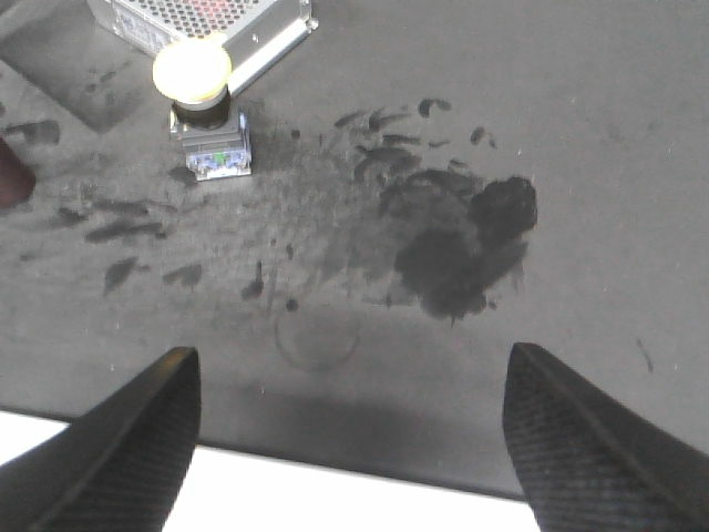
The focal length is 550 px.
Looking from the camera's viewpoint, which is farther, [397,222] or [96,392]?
[397,222]

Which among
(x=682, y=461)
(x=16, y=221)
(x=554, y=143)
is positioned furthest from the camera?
(x=554, y=143)

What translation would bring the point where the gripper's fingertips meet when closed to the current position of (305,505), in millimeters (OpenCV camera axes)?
(-21, 76, 107)

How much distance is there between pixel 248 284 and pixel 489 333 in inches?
5.17

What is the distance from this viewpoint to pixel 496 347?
284 mm

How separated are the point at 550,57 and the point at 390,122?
0.129 meters

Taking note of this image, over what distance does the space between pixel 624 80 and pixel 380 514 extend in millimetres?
320

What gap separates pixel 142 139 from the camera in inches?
13.78

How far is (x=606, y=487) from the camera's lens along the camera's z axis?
3.09 inches

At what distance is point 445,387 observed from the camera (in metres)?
0.275

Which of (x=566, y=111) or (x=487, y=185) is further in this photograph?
(x=566, y=111)

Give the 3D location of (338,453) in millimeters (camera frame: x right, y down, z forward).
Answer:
(-8, 97, 259)

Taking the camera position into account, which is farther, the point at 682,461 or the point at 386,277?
the point at 386,277

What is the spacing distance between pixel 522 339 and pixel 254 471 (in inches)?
5.82

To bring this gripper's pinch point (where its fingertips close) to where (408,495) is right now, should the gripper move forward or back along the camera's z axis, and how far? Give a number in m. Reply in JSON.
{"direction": "forward", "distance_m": 0.110}

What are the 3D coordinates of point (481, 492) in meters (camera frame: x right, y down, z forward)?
(0.057, 0.111, 0.251)

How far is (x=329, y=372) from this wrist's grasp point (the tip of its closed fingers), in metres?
0.161

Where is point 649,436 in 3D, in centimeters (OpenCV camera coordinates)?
(4.3, 2.8, 8.2)

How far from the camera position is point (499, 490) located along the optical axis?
25.1cm

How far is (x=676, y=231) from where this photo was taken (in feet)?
1.049

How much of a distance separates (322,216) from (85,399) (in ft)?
0.508

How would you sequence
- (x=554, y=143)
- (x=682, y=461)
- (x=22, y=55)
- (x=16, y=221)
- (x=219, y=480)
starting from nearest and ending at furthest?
(x=682, y=461), (x=219, y=480), (x=16, y=221), (x=554, y=143), (x=22, y=55)

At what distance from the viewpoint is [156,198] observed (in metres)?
0.328

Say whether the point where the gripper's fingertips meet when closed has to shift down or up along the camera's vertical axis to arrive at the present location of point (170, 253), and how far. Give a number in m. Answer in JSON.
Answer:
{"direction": "up", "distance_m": 0.027}

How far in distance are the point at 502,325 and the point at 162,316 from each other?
0.180 m

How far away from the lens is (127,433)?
8.3 centimetres

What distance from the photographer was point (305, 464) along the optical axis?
9.34 inches
